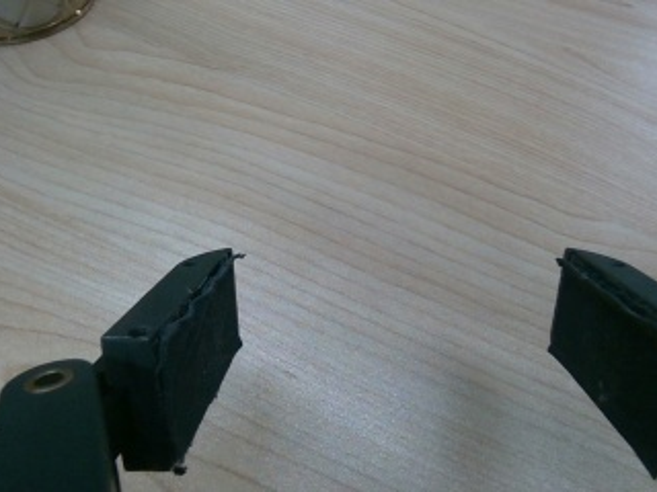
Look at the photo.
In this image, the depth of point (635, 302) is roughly 2.8 inches.
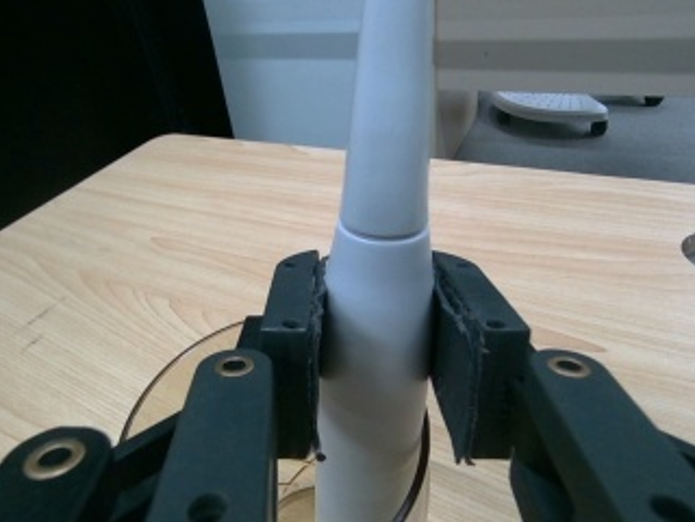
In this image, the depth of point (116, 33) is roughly 50.1 inches.
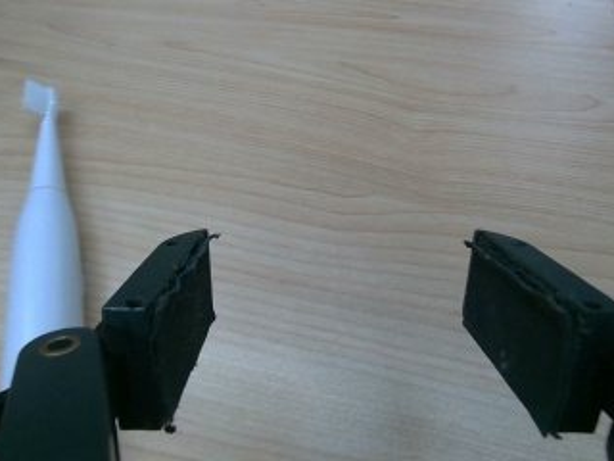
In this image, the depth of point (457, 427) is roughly 5.4 inches.
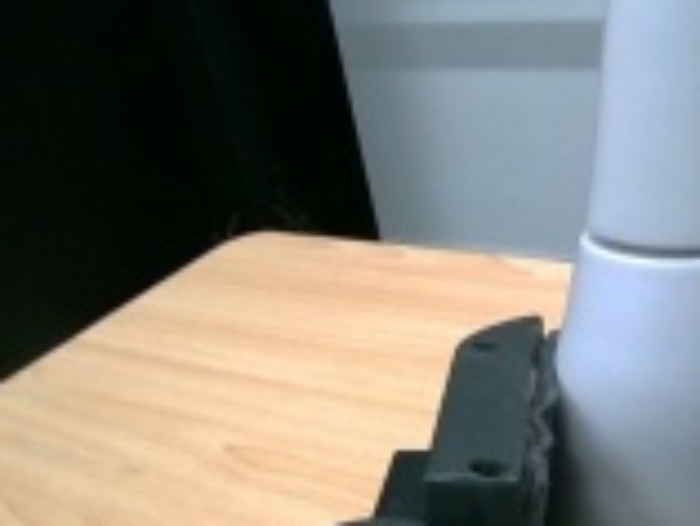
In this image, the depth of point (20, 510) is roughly 16.4 inches.
